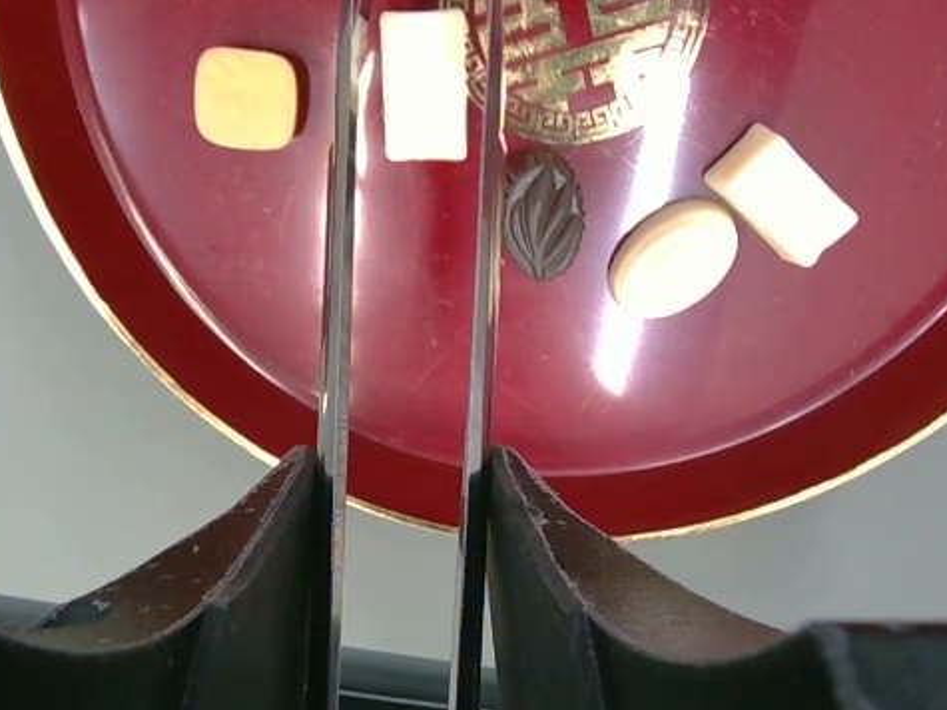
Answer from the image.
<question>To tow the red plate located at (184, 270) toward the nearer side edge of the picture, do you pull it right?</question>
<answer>no</answer>
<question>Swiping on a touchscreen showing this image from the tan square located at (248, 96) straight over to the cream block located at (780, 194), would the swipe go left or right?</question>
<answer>right</answer>
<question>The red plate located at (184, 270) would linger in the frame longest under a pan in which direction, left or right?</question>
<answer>left</answer>
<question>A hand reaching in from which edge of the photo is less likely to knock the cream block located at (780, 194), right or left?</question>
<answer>left</answer>
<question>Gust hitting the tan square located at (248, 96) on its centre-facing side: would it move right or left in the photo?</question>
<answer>left</answer>
